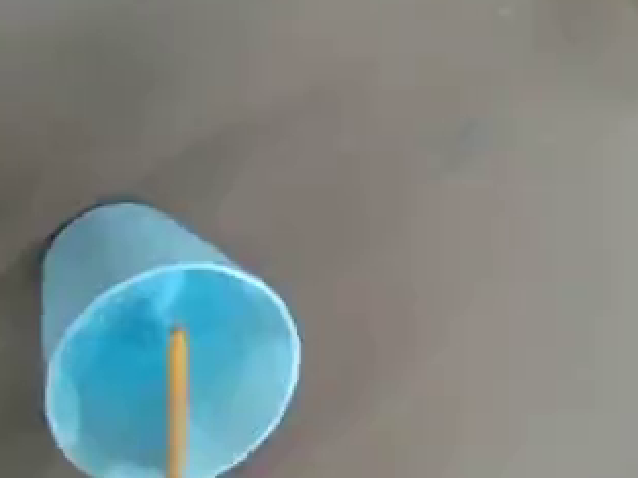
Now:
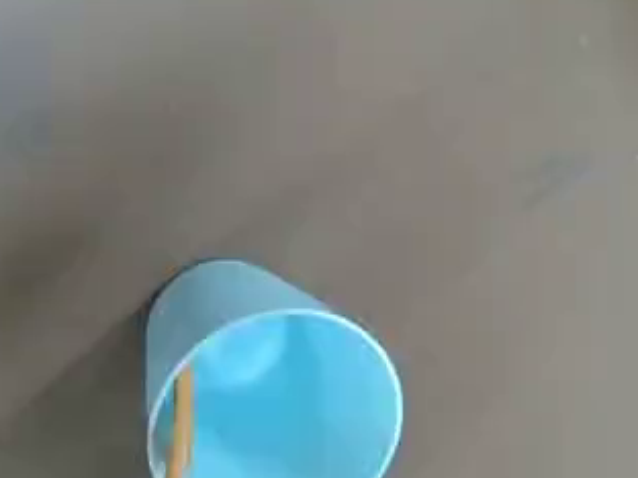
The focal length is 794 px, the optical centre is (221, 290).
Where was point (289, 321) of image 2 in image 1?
[193, 275]
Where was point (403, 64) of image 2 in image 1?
[327, 21]
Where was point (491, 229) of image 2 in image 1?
[404, 197]
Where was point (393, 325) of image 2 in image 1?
[300, 286]
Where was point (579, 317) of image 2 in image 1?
[484, 290]
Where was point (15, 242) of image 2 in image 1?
out of view
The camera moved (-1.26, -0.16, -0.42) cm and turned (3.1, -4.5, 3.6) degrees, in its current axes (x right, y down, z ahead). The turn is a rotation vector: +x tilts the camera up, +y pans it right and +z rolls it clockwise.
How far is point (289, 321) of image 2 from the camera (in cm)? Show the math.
In image 1: (193, 275)
Lens distortion: small
With the camera's turn undone = (193, 275) rotated by (-3.1, 4.5, -3.6) degrees = (256, 318)
Disparity in x = 256 - 289 = -33 px
Pixels from centre = 256 - 221 = 35 px
Depth = (focal length * move right - pixels from centre * move ahead) / disparity = (794 * (-1.26) - 35 * (-0.42)) / (-33) = (-1000.44 - (-14.7)) / (-33) = -985.74 / (-33) = 29.9 cm
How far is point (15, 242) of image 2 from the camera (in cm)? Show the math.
In image 1: out of view, so can't triangulate
Depth ≈ 27.1 cm
